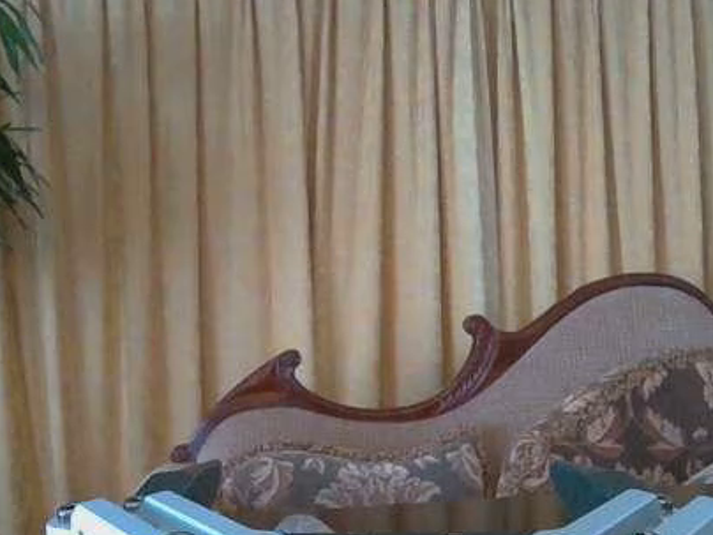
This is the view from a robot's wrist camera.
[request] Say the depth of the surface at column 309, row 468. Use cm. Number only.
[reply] 172.4
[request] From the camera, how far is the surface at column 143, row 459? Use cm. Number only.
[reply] 244.9
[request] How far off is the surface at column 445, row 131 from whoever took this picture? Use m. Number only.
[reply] 2.605
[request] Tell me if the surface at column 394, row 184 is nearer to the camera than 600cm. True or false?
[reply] true
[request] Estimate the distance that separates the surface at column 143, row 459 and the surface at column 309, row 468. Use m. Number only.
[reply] 0.989
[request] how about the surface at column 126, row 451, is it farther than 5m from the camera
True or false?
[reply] false
